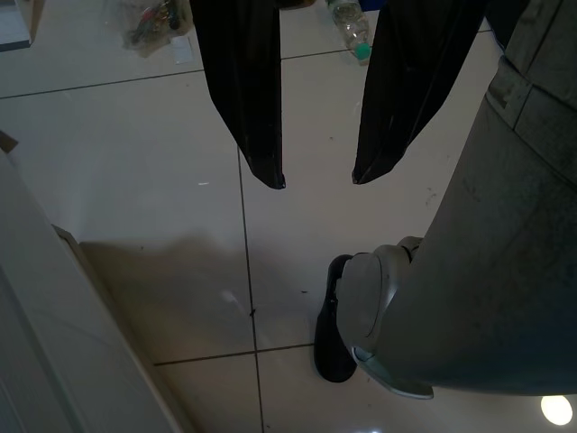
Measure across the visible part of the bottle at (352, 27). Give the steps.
True size: about 5.6 cm
Opposite edges: (341, 33), (367, 21)
Apparent size = sqrt((367 - 341)^2 + (33 - 21)^2) = 29 px
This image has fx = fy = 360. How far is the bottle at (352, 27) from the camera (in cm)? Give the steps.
Distance from the camera = focal length * true size / apparent size = 360 * 5.6 / 29 = 69.5 cm
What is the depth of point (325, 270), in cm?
60.8
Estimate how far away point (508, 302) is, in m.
0.105
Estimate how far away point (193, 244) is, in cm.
61.9
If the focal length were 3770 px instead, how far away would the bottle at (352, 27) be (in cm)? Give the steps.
Distance from the camera = focal length * true size / apparent size = 3770 * 5.6 / 29 = 728.0 cm
